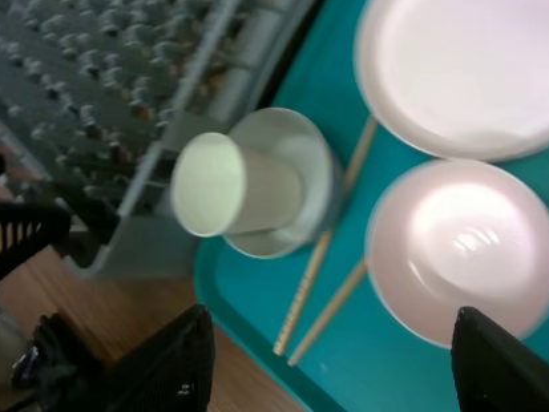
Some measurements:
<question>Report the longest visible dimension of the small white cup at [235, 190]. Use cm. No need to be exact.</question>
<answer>10 cm</answer>
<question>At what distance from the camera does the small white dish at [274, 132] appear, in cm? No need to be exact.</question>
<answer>36 cm</answer>
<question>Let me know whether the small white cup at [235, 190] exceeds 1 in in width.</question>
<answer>yep</answer>
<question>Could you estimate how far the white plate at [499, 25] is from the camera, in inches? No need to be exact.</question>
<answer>13 in</answer>
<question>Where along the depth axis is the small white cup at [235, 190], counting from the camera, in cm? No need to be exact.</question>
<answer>30 cm</answer>
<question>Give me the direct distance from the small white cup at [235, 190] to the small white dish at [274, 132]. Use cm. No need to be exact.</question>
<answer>8 cm</answer>
